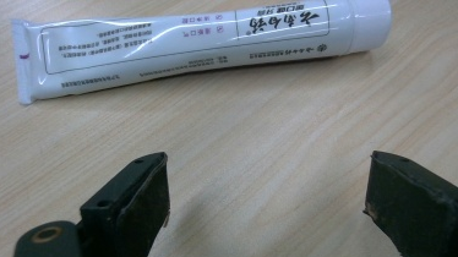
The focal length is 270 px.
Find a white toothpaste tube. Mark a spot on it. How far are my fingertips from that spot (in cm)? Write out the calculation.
Where the fingertips would meet: pixel (270, 164), depth ≈ 11.4 cm
White toothpaste tube: pixel (87, 55), depth ≈ 13.9 cm
Ahead = object depth - fingertip depth = 13.9 - 11.4 = 2.5 cm
Right of the fingertips ≈ -9.4 cm
Down from the fingertips ≈ -5.6 cm
Total distance = sqrt(ahead^2 + right^2 + down^2) = sqrt(2.5^2 + (-9.4)^2 + (-5.6)^2) = 11.2 cm
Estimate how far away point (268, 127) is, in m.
0.133
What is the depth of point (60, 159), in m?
0.129
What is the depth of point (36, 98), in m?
0.145
